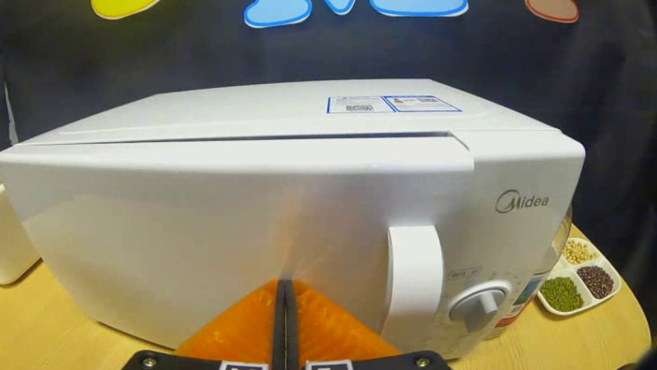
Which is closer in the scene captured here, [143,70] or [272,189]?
[272,189]

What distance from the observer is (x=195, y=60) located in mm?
452

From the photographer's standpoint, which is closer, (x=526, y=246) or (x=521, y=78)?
(x=526, y=246)

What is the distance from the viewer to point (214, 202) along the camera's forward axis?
4.64 inches

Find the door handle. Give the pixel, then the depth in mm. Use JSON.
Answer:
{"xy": [413, 283], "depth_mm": 108}

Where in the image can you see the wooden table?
[4,345]

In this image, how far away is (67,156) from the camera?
117 millimetres

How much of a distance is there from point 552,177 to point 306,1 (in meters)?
0.440

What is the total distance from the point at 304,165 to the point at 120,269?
0.480ft

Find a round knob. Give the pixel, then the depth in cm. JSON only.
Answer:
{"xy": [478, 305], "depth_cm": 14.6}

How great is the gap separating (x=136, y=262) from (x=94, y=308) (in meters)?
0.150

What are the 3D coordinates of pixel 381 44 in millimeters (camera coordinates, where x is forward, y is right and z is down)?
(405, 85, -235)

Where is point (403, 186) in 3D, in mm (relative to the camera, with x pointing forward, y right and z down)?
(111, 28, 1)

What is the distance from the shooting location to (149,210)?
0.405ft

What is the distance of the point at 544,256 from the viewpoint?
0.137m

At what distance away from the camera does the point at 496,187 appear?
0.366ft

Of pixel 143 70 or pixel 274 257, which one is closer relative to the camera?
pixel 274 257

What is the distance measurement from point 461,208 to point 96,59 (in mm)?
705

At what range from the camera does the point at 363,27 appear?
39.7cm

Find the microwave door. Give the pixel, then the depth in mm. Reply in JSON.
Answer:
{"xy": [236, 233], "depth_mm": 126}

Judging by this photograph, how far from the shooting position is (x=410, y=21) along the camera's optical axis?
38.2cm

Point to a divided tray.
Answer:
[578, 277]
